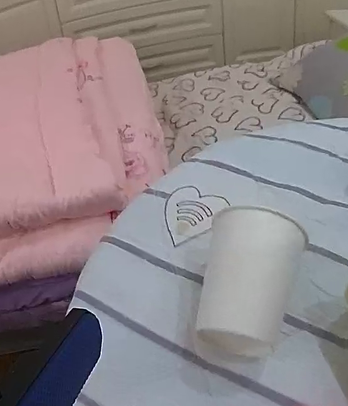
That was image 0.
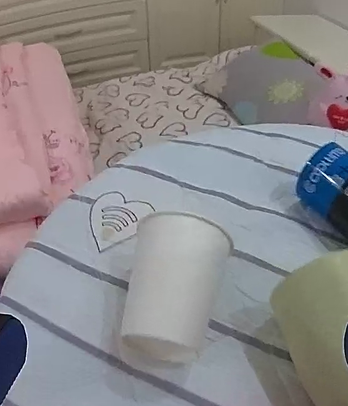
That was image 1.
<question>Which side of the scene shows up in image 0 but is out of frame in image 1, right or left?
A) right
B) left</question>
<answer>B) left</answer>
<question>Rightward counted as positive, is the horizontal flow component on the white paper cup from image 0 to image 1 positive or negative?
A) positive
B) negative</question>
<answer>B) negative</answer>
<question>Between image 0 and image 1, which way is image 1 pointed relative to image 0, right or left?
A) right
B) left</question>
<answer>A) right</answer>
